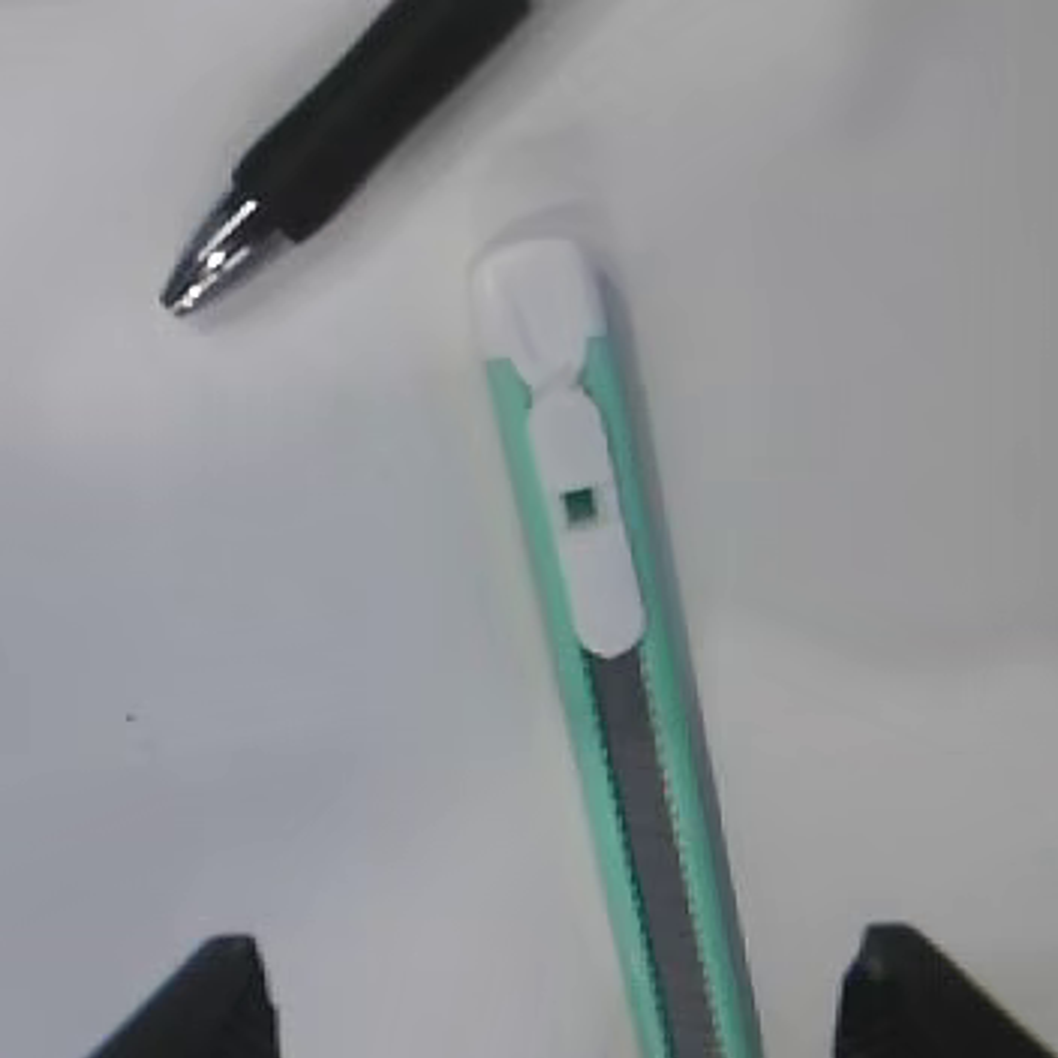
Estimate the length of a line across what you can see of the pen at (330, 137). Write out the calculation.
Physical size ≈ 1.1 cm
Opposite edges: (297, 105), (368, 174)
Size in the image = √((368 - 297)² + (174 - 105)²) = 99 px
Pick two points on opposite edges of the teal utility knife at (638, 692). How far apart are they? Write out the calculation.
Physical size ≈ 1.6 cm
Opposite edges: (566, 709), (686, 682)
Size in the image = √((686 - 566)² + (709 - 682)²) = 123 px
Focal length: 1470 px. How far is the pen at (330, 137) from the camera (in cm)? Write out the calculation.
Distance from the camera = focal length × physical size / size in the image = 1470 × 1.1 / 99 = 16.3 cm
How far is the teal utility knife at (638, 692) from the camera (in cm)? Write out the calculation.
Distance from the camera = focal length × physical size / size in the image = 1470 × 1.6 / 123 = 19.1 cm
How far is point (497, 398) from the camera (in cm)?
18.3
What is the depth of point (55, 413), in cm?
18.2
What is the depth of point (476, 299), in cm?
18.1
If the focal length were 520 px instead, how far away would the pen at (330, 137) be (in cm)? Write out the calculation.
Distance from the camera = focal length × physical size / size in the image = 520 × 1.1 / 99 = 5.8 cm
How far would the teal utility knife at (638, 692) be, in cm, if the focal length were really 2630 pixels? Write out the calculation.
Distance from the camera = focal length × physical size / size in the image = 2630 × 1.6 / 123 = 34.2 cm
